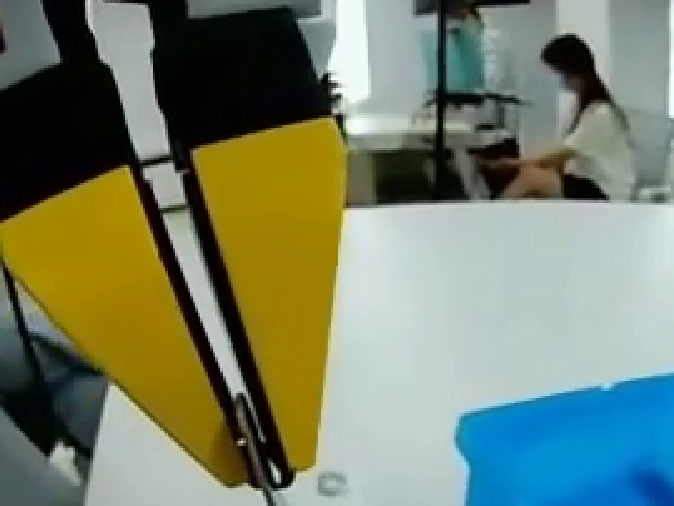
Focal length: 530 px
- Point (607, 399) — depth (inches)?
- 7.3 inches.
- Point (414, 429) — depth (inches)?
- 10.0 inches.
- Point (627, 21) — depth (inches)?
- 130.9 inches.
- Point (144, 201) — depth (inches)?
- 2.6 inches.
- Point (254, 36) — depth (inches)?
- 2.9 inches.
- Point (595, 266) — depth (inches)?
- 19.3 inches.
